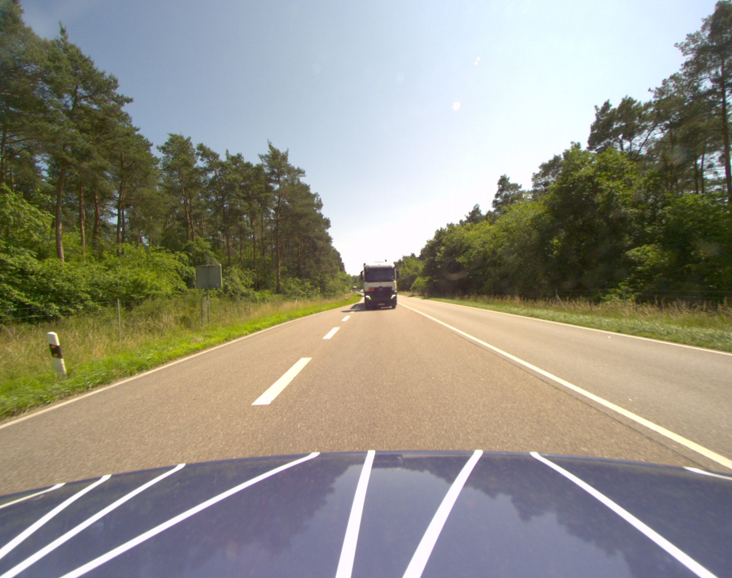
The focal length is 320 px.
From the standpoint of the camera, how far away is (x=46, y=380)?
21.5ft

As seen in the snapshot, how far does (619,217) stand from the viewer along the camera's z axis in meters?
21.4

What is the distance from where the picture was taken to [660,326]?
9.77 meters

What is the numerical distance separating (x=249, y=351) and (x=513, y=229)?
28374 millimetres

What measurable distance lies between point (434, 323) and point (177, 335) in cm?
1019

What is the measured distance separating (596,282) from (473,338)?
17800mm

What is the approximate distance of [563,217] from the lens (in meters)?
26.2

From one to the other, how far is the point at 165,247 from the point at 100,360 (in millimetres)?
27728

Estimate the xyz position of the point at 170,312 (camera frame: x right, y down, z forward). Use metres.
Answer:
(-8.61, 1.04, 14.17)

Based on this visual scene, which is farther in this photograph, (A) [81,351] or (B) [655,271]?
(B) [655,271]

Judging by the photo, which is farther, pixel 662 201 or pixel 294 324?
pixel 662 201

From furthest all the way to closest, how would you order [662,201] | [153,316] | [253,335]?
[662,201], [153,316], [253,335]

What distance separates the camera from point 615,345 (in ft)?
25.7

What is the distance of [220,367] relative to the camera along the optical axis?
24.7 ft

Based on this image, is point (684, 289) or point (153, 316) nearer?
point (153, 316)

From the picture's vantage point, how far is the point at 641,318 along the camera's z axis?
1158cm

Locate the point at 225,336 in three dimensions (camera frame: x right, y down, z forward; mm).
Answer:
(-4951, 1686, 11262)

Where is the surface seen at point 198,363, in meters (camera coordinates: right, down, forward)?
(-4.20, 1.88, 8.04)

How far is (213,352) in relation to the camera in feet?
31.1

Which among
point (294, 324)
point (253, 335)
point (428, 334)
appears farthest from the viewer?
point (294, 324)

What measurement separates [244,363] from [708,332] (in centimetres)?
1230

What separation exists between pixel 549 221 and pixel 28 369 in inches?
1262

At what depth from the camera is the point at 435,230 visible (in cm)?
5946
